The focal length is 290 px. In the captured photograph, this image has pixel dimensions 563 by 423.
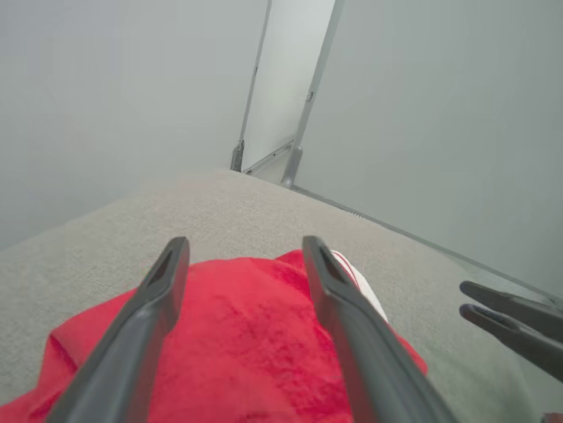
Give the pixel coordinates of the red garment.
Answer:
(240, 335)

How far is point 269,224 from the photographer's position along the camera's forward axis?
0.398 meters

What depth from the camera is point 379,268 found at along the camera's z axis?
0.378m

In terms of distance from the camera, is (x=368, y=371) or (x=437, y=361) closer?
(x=368, y=371)

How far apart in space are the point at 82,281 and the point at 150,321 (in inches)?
7.34

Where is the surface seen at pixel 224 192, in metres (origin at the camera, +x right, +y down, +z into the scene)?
(-0.092, -0.030, 0.450)

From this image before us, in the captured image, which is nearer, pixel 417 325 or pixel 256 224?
pixel 417 325

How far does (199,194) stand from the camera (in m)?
0.414

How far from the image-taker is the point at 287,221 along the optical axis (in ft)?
1.391

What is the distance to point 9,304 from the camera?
170 mm

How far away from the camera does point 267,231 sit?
1.225 feet

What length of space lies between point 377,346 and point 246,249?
0.262 meters

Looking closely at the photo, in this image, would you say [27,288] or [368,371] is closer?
[368,371]

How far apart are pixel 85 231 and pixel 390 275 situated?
0.356m

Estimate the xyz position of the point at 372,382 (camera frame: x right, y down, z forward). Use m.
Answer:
(0.019, 0.035, 0.058)

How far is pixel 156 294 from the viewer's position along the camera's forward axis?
7.6cm

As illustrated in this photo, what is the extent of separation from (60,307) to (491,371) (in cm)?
38.2

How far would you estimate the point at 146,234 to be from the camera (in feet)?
0.942
